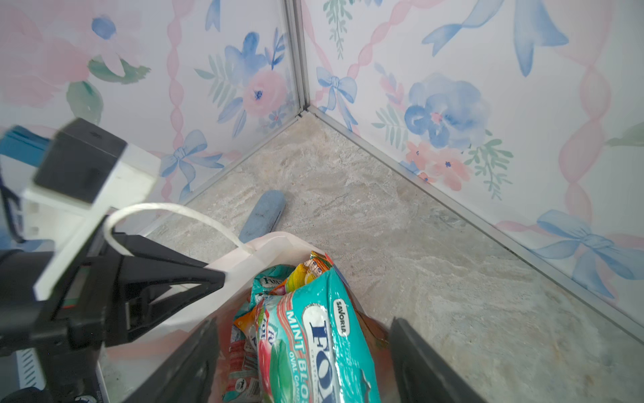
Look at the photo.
To point right at the green packet at 316,363, I need to shift 10 millimetres to the right and 94 millimetres down.
The z-distance from the camera to the green packet at 316,363 is 173 millimetres.
